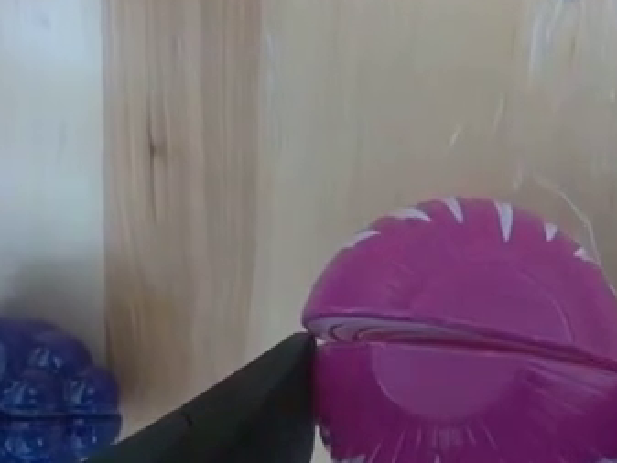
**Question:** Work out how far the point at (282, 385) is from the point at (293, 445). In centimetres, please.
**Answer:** Estimated: 1.1 cm.

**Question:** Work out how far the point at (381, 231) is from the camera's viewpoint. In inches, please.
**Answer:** Maybe 3.8 in.

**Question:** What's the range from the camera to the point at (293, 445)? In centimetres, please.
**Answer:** The camera is 8.9 cm from the point at (293, 445).

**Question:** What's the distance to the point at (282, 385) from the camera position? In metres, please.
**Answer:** Looks like 0.085 m.

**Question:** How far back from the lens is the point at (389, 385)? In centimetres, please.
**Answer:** Its depth is about 8.5 cm.

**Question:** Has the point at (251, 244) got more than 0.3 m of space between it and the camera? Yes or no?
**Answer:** no

